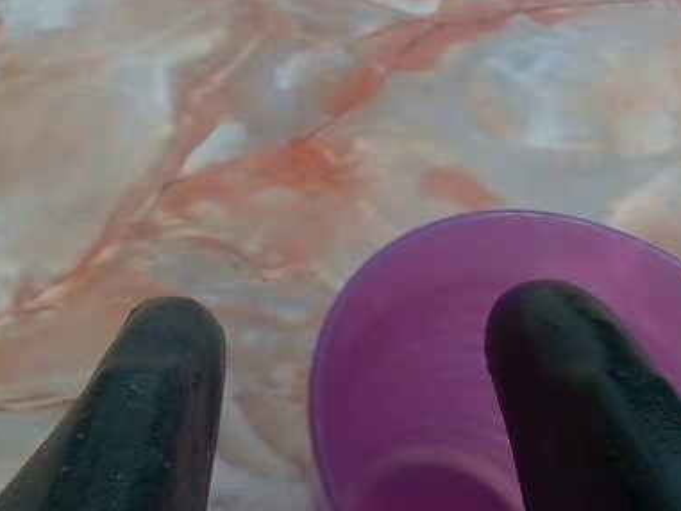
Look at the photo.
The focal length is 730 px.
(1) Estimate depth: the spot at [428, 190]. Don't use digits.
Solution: Twenty-four centimetres
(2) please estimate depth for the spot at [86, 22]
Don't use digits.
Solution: Twenty-eight centimetres
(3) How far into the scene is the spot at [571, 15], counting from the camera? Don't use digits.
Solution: Thirty-two centimetres
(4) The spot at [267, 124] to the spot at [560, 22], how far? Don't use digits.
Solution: Fourteen centimetres
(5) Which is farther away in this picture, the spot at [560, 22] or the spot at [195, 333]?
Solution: The spot at [560, 22]
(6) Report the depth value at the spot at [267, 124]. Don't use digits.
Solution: Twenty-five centimetres
